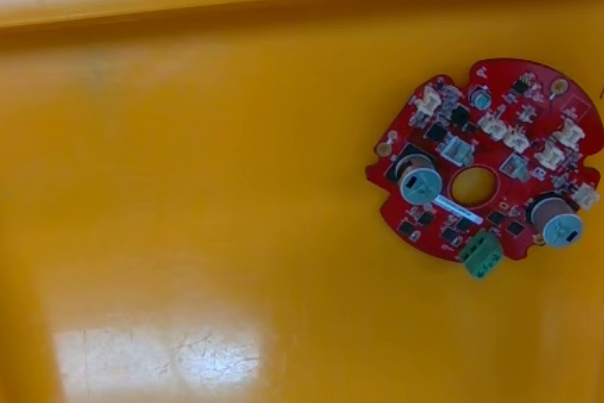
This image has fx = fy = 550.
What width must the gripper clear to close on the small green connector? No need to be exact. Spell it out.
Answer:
Two centimetres
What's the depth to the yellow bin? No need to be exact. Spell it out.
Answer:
Twenty-three centimetres
